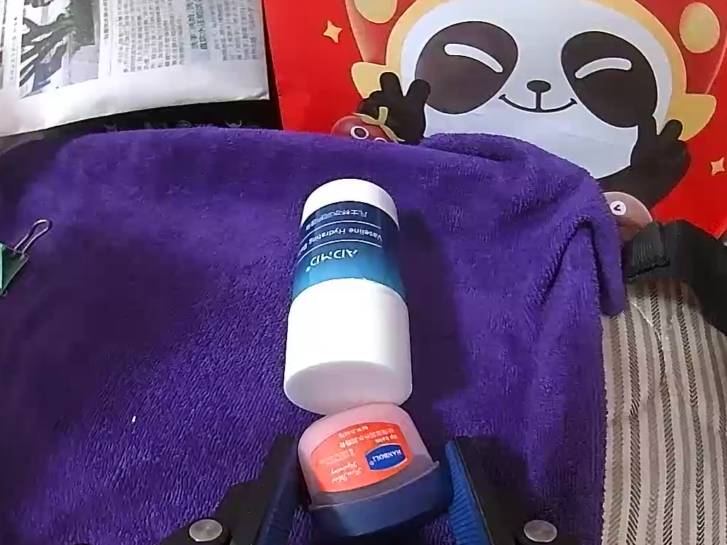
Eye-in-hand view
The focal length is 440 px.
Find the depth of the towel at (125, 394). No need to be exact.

Roughly 5 in.

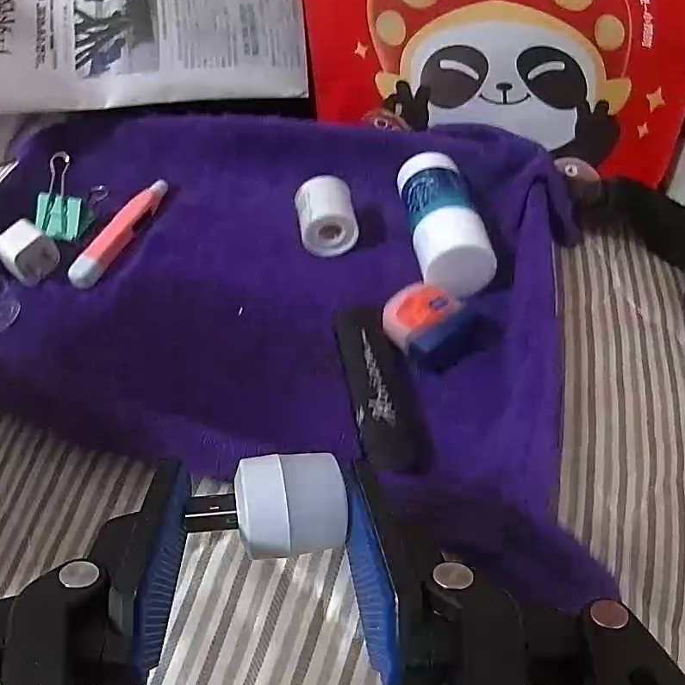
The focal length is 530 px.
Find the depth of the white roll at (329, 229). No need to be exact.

Roughly 10 in.

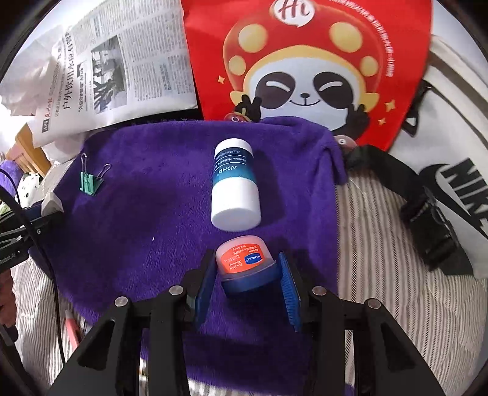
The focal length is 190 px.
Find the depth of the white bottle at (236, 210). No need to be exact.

Roughly 5 in.

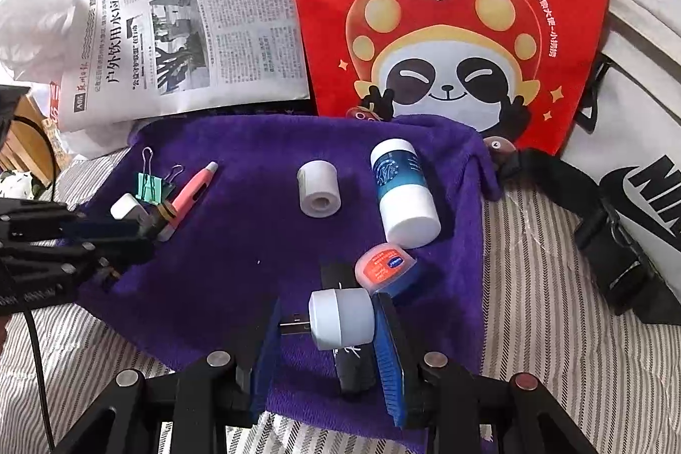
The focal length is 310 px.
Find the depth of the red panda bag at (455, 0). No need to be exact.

Roughly 6 in.

